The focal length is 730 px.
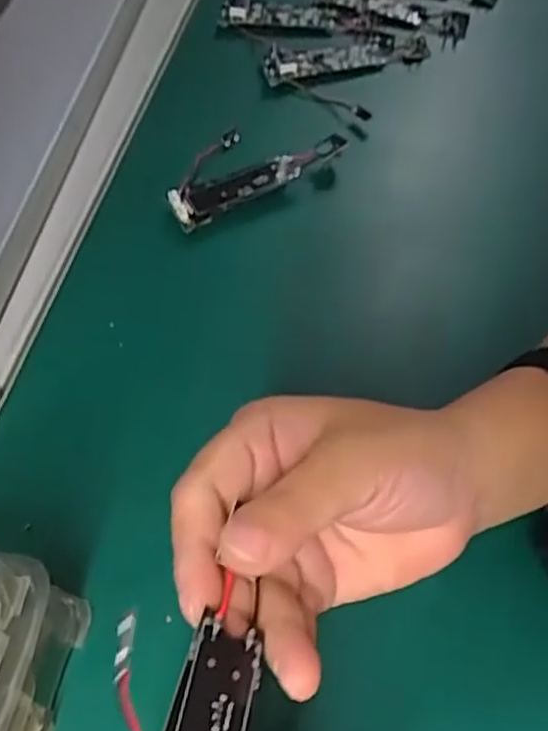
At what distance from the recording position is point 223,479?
0.211 meters

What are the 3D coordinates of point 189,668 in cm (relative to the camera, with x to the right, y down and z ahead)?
(-2.1, 7.6, 17.0)

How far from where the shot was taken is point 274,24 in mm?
592

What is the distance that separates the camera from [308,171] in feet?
1.593

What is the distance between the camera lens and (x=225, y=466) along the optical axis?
21.3 cm

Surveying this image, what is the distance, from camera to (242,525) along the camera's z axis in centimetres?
19.1

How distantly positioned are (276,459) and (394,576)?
0.063m

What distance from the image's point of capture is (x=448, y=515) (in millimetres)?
231

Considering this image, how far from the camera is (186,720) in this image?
0.531 ft

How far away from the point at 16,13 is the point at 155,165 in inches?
8.58

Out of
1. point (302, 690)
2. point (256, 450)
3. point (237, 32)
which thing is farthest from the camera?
point (237, 32)

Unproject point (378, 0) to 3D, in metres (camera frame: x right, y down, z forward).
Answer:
(0.077, -0.261, 0.607)

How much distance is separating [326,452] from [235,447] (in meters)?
0.028

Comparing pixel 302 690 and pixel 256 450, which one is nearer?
pixel 302 690

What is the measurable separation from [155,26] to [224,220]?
0.317 meters

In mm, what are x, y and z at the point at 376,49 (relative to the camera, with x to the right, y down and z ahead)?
(72, -216, 575)

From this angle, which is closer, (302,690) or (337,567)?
(302,690)

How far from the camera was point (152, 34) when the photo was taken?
0.692m

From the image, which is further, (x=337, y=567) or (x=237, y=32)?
(x=237, y=32)

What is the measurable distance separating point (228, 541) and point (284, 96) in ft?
1.346

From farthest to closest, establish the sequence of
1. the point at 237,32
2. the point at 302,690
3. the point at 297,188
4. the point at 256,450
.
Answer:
the point at 237,32, the point at 297,188, the point at 256,450, the point at 302,690

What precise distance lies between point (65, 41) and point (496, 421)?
520mm

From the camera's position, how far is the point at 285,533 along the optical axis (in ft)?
0.624
